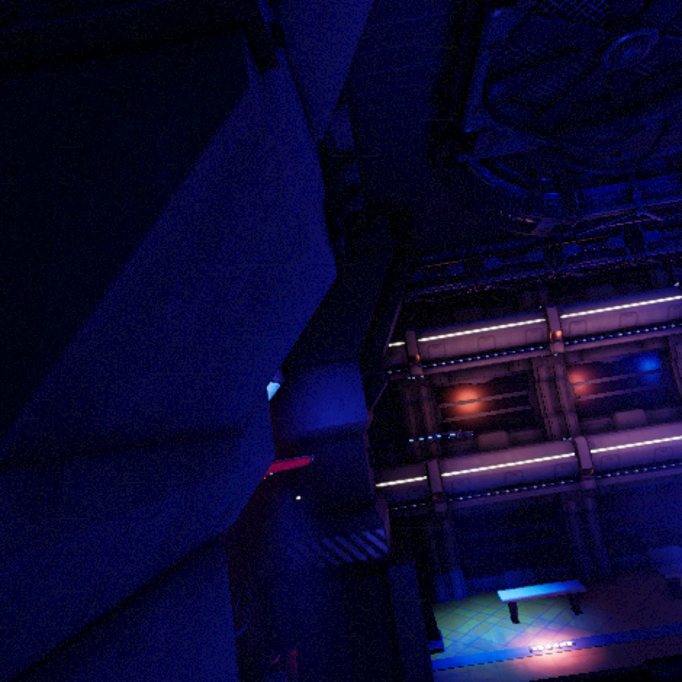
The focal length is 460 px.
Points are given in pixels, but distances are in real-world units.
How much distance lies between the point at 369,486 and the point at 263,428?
35.0 ft

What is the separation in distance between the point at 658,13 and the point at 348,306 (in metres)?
9.15

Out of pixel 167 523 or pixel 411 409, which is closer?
pixel 167 523

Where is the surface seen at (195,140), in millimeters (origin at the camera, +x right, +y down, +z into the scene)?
(-335, -469, 1098)

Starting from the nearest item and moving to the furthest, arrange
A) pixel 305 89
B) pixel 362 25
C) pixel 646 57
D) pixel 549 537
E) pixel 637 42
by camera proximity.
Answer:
pixel 305 89
pixel 362 25
pixel 637 42
pixel 646 57
pixel 549 537

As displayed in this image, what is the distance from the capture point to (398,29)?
7.40m

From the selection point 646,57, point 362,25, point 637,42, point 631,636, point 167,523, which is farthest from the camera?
point 631,636

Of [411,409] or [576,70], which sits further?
[411,409]

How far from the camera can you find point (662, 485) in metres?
15.8

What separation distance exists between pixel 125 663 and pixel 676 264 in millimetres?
20395

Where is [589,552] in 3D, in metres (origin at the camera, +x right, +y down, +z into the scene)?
(8.61, 7.26, 15.57)

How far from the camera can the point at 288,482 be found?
1608cm

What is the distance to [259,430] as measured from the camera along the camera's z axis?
2.97m

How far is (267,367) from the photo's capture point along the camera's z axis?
2.44 m

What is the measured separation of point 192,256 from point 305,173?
0.84 metres

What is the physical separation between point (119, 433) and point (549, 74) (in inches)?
350

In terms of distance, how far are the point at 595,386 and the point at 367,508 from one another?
391 inches

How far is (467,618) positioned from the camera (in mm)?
14318

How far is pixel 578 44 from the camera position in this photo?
22.2ft

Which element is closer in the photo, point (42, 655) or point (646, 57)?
point (42, 655)

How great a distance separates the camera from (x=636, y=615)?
1255cm

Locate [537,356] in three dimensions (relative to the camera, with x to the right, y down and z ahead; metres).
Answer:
(7.11, 0.54, 16.23)

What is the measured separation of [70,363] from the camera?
1097 millimetres
